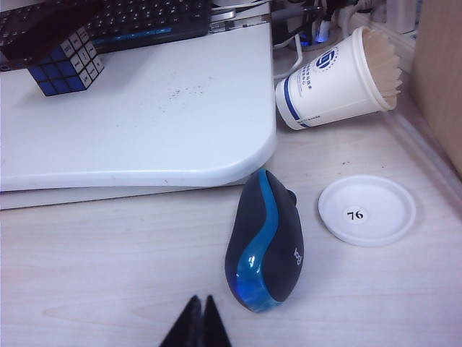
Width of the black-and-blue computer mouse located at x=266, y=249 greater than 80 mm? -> no
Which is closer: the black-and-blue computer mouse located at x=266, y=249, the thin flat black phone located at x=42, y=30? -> the black-and-blue computer mouse
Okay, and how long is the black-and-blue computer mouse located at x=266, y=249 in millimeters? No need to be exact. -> 86 mm
